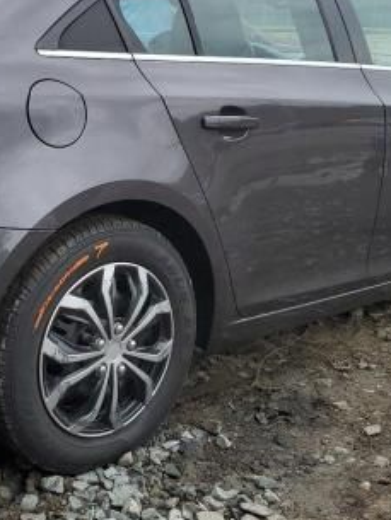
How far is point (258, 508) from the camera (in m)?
2.525
